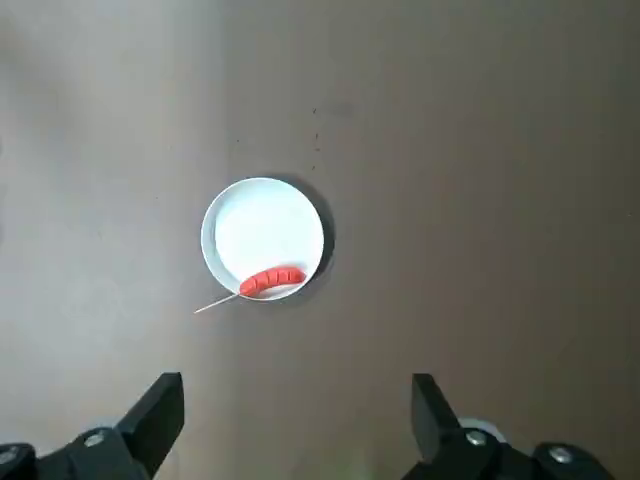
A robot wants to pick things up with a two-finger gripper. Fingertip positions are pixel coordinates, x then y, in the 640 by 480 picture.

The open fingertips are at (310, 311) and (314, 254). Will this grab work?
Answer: No

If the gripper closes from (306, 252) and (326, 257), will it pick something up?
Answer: Yes

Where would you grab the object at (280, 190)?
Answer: [[274, 258], [296, 297]]

